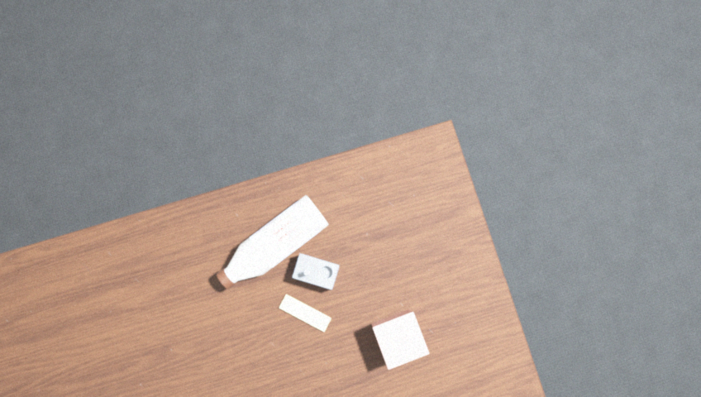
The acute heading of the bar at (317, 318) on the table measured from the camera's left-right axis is 27 degrees.
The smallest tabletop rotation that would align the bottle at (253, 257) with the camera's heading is 52 degrees.
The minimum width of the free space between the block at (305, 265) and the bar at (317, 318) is 29 mm.
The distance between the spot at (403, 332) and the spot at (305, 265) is 173 mm.
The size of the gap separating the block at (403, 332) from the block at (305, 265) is 80 mm.
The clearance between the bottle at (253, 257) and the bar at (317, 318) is 48 mm.
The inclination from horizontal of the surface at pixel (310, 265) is 0 degrees.
